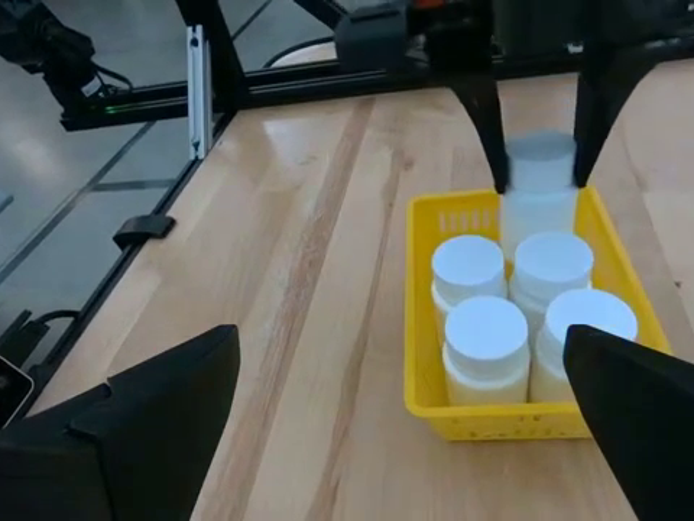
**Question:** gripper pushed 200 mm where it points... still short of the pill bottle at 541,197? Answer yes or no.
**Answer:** No

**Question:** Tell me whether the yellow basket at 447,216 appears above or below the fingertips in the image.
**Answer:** Above

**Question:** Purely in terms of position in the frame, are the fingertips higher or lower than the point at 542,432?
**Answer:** Higher

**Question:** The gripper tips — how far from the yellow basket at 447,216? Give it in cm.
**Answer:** 20.1 cm

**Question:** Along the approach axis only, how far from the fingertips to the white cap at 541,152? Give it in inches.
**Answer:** 5.7 in

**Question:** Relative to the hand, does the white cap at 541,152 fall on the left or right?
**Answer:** Right

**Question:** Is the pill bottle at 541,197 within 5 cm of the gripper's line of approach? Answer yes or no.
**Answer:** No

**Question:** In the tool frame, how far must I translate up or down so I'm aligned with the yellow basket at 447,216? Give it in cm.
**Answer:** Down: 2.1 cm

